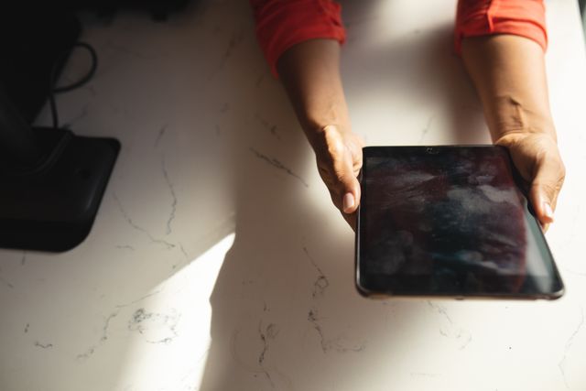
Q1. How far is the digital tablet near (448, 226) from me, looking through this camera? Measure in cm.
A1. ~52.3 centimeters

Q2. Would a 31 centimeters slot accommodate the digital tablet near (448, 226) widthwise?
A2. yes

